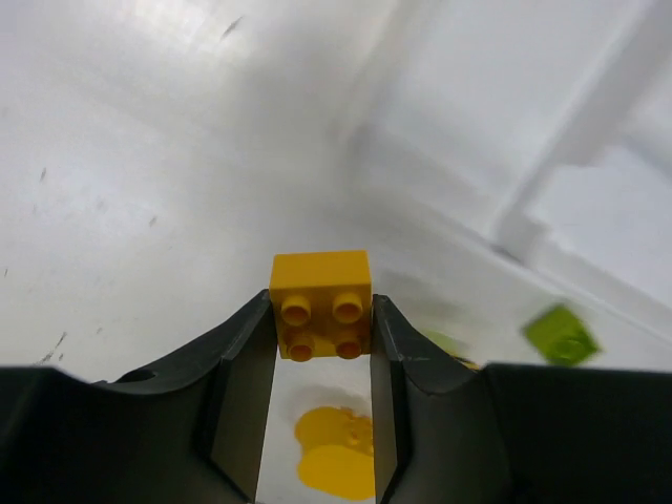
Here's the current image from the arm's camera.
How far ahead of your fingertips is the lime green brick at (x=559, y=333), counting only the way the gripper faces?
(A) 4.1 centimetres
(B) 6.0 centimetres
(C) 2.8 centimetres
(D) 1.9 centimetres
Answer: A
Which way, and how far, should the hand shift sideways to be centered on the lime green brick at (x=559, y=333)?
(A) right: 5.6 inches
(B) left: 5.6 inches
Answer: A
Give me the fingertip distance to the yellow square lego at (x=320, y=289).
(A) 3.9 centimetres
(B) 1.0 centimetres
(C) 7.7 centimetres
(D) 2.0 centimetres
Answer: D
